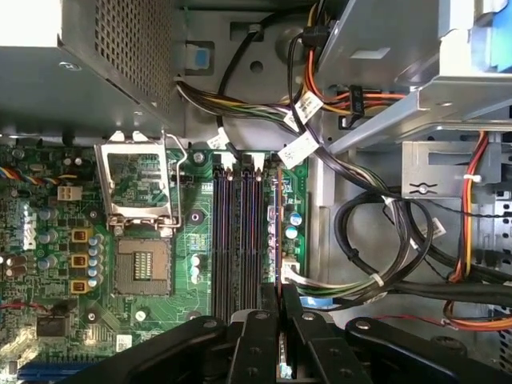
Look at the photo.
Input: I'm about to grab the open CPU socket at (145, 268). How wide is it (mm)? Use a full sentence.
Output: The open CPU socket at (145, 268) is approximately 40 millimetres in width.
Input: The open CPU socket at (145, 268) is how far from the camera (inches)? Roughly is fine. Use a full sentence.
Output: Along the camera's viewing axis, the open CPU socket at (145, 268) is 9 inches out.
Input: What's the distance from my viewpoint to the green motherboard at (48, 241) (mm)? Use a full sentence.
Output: Measured from the camera, the green motherboard at (48, 241) is 228 millimetres away.
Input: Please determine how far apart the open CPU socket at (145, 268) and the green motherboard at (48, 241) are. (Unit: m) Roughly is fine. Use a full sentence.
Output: A straight line from the open CPU socket at (145, 268) to the green motherboard at (48, 241) would be 0.07 metres long.
